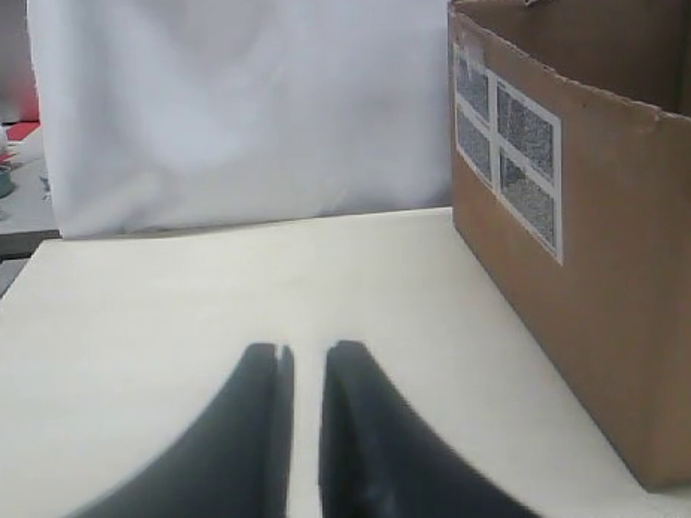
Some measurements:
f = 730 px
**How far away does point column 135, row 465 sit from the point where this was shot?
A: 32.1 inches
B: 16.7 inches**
B

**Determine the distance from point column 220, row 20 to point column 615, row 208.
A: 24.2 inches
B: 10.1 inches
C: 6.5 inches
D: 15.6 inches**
D

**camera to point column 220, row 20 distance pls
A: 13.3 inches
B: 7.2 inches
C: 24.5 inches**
C

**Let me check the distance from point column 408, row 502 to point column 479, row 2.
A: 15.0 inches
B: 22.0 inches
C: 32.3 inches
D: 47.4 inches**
B

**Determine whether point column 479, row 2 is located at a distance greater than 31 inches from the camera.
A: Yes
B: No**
B

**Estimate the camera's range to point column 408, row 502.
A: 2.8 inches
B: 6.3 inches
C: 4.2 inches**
A

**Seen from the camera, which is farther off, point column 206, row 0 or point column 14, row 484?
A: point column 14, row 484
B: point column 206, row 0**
B

